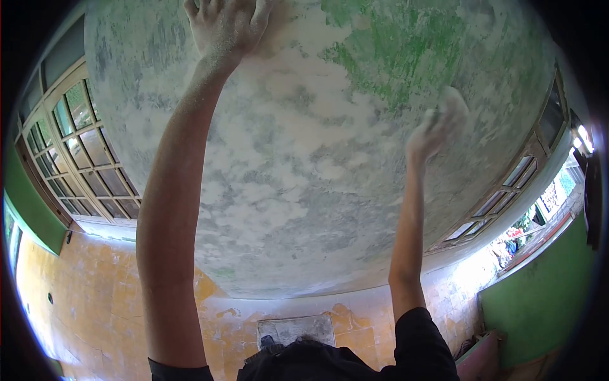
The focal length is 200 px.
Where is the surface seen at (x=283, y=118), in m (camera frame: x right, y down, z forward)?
(-0.032, -0.133, 0.300)

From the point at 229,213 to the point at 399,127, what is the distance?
45.0 centimetres

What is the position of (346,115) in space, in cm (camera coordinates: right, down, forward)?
(7.5, -14.4, 30.6)

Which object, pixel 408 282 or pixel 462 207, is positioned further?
pixel 462 207

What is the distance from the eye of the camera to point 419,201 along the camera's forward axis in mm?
354

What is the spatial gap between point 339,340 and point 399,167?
5.570 ft

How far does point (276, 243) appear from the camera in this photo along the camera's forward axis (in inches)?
25.87

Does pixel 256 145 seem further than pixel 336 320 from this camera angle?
No

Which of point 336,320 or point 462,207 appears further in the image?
point 336,320

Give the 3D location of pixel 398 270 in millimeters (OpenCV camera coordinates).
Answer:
(197, 145, 350)

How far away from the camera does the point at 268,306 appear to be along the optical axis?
1579mm

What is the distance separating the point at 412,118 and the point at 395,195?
0.250 metres

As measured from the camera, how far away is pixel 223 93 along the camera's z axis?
0.801 feet

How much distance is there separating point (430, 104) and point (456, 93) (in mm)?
71

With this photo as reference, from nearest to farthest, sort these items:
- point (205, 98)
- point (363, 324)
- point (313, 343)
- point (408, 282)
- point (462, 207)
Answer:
point (205, 98) → point (408, 282) → point (313, 343) → point (462, 207) → point (363, 324)

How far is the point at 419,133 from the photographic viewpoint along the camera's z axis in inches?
12.35

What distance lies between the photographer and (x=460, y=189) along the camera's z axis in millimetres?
532

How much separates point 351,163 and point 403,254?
220 mm

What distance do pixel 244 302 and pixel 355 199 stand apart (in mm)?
1539

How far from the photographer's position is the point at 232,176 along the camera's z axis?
389 mm

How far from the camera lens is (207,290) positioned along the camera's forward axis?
4.975ft

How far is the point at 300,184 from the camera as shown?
43.9 cm

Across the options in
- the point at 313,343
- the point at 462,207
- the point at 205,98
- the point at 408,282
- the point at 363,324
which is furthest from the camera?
the point at 363,324
